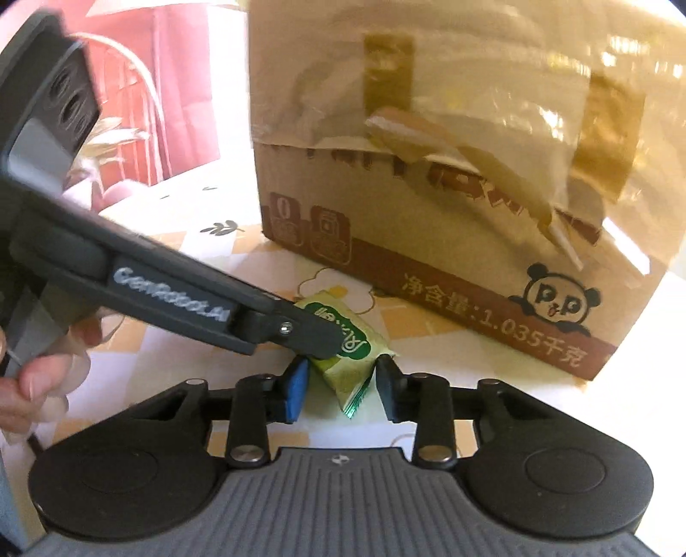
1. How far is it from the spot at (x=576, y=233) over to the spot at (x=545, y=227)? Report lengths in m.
It comes to 0.017 metres.
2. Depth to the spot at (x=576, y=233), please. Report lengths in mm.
Around 123 millimetres.
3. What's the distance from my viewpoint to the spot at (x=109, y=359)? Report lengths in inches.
Roughly 6.9 inches from the viewpoint.
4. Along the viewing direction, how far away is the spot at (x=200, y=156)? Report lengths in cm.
That's 52.6 centimetres.
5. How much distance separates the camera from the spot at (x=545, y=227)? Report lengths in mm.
Around 133 millimetres.
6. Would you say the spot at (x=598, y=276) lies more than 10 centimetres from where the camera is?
yes
